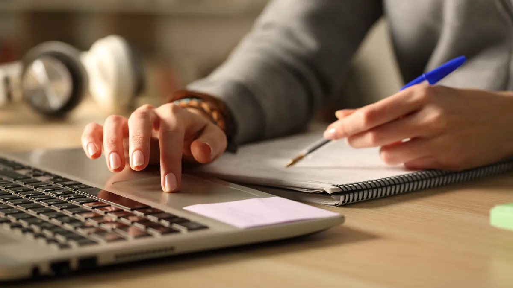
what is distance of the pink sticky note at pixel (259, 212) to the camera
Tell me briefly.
0.468 metres or so.
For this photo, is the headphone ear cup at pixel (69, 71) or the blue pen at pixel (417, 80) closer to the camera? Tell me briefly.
Closer: the blue pen
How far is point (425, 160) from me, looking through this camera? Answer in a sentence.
It's roughly 0.588 metres from the lens.
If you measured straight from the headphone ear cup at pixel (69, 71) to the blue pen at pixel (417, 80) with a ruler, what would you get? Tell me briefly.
Looks like 0.411 metres.
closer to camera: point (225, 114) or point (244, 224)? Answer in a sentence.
Point (244, 224) is closest.
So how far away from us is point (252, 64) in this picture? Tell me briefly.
Roughly 0.761 metres from the viewpoint.
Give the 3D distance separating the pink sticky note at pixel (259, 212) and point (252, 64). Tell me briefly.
Roughly 0.312 metres in a straight line.
